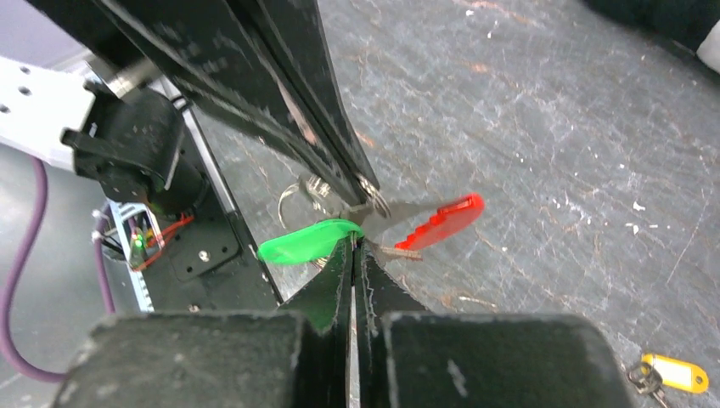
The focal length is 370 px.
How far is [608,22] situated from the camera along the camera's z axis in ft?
1.50

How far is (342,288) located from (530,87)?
1.400 feet

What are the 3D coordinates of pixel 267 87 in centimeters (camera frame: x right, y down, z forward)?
(-2.5, -3.2, 10.1)

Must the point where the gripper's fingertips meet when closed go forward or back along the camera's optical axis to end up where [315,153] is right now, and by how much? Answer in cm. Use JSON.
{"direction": "back", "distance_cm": 2.9}

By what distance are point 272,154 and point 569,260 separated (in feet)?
1.09

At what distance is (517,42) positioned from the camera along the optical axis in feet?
1.50

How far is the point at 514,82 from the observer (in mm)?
436

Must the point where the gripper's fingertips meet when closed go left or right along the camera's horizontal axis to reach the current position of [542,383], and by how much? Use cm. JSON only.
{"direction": "right", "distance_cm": 1.7}

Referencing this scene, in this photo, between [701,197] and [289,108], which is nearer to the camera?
[289,108]

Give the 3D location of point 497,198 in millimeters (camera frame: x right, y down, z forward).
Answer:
(144, -7, 381)

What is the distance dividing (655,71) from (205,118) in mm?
541

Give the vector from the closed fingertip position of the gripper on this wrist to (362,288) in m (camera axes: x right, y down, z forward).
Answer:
(0.003, 0.005, -0.055)

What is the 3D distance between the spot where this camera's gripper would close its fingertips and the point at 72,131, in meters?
0.25

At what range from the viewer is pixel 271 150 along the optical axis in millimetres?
431

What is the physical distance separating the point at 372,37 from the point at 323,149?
0.42m

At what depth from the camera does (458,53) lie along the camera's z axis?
0.46m

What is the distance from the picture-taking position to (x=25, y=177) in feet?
1.47

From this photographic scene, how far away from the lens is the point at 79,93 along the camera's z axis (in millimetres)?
277

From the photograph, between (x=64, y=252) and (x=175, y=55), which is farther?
(x=64, y=252)

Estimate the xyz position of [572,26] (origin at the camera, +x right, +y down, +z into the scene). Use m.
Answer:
(0.271, -0.226, 0.460)

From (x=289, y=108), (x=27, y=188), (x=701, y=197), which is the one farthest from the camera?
(x=27, y=188)

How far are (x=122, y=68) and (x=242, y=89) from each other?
63 millimetres

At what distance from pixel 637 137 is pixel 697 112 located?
0.242 ft

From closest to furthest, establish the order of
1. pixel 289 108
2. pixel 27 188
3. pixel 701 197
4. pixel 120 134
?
pixel 289 108 < pixel 120 134 < pixel 701 197 < pixel 27 188

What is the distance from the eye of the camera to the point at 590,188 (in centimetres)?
37.5

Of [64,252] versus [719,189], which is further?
[64,252]

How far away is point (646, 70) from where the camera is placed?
42.4cm
